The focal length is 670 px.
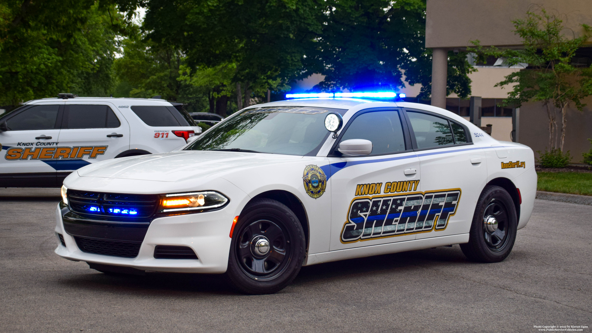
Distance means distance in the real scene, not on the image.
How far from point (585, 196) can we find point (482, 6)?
975 cm

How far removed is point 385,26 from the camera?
104 ft

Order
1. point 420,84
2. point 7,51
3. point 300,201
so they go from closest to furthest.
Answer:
point 300,201 < point 7,51 < point 420,84

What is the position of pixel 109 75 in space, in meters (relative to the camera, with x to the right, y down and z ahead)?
(-14.33, -6.97, 51.31)

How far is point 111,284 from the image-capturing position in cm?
538

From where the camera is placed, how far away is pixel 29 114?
1178cm

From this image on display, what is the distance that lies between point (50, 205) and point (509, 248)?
7.70m

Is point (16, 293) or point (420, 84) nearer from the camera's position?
point (16, 293)

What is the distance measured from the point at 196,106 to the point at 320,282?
71.7m

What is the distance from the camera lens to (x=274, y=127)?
6094mm

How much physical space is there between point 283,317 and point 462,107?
45927 mm

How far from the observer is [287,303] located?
492 centimetres

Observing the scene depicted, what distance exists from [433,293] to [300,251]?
1163mm

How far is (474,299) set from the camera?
526 cm

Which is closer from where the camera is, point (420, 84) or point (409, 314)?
point (409, 314)

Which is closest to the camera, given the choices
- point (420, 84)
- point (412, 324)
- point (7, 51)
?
point (412, 324)

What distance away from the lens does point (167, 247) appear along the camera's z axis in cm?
477

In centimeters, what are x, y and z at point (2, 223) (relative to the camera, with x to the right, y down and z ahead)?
(-394, 76, 898)

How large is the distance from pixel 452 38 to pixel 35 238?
55.7 ft

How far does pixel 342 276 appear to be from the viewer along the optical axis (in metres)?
6.03

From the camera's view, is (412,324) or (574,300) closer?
(412,324)

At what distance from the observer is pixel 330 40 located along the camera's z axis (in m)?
31.5

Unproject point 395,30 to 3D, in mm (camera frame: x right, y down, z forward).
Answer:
(4611, -6337, 31047)
